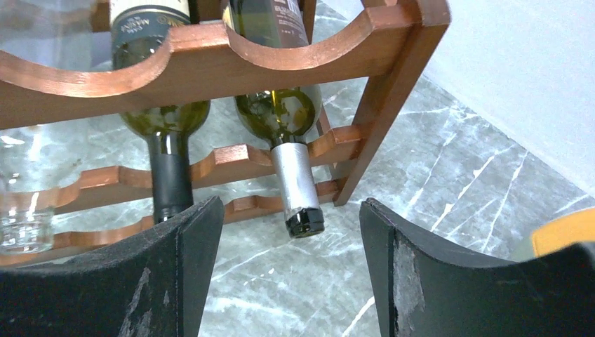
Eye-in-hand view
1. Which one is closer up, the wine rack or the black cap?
the wine rack
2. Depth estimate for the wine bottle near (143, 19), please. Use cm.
Roughly 23.4 centimetres from the viewpoint.
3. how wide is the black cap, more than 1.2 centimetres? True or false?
True.
